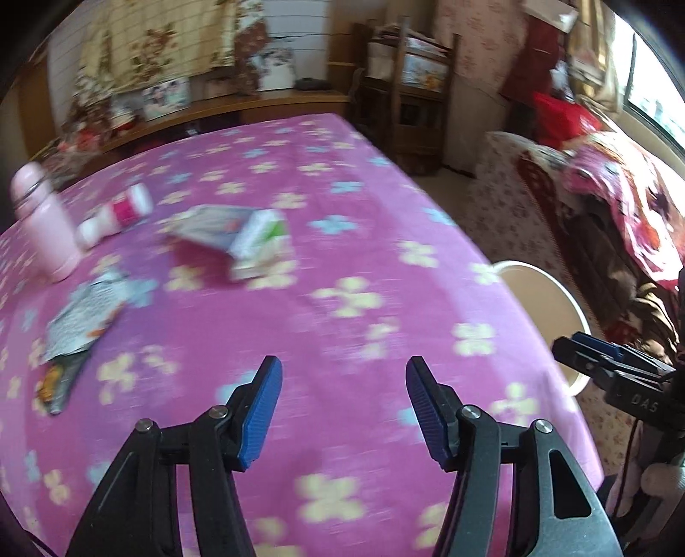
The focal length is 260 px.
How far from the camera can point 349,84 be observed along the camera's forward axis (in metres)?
1.237

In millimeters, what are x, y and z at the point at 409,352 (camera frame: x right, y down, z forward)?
(52, 45, 194)

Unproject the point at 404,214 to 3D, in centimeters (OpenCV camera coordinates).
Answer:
(7.7, -9.9, 30.9)

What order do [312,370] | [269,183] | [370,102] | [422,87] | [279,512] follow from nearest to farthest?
[279,512], [312,370], [269,183], [422,87], [370,102]

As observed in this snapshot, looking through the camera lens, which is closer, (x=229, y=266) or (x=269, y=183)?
(x=229, y=266)

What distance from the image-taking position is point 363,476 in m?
0.136

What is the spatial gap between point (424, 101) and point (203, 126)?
3.854 feet

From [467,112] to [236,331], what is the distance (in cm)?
164.7

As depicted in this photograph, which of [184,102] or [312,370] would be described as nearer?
[312,370]

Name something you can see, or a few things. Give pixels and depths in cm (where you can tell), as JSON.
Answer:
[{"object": "white bin", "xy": [552, 309], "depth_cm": 40.3}, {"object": "small boxes", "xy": [240, 234], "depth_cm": 20.2}, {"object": "pink bottle", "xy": [45, 223]}]

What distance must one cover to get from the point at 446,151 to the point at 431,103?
1.102 ft

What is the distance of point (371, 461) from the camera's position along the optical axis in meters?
0.143

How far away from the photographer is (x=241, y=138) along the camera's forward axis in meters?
0.461

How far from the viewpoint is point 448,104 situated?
1080mm

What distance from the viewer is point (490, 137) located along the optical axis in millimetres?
666

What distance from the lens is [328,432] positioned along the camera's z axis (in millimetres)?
153

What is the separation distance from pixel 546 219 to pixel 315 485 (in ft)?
2.572

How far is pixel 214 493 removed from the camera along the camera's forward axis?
42mm
